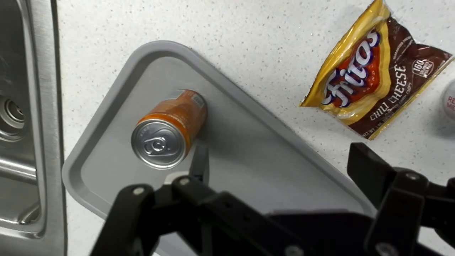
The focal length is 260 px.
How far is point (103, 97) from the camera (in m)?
0.34
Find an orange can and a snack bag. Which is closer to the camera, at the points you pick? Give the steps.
Orange can: pixel (166, 130), depth ~ 23.3 cm
Snack bag: pixel (379, 68), depth ~ 26.8 cm
Compare the depths: 23.3 < 26.8
Closer to the camera: orange can
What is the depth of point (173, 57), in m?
0.31
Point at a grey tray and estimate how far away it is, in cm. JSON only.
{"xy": [267, 168], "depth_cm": 35.0}
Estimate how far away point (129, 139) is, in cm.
35.6
